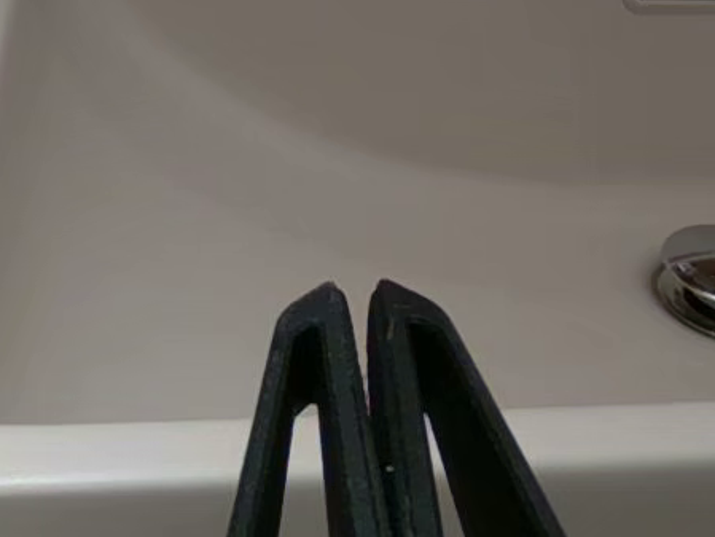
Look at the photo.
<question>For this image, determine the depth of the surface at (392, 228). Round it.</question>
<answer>44 cm</answer>
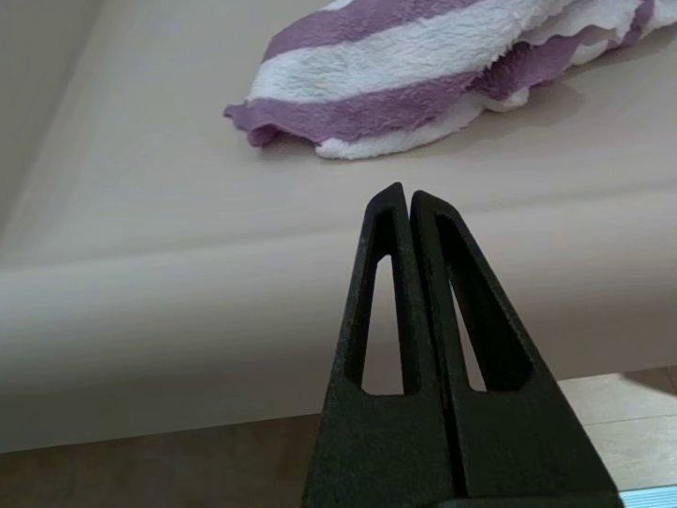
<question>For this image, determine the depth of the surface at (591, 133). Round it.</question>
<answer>23 cm</answer>
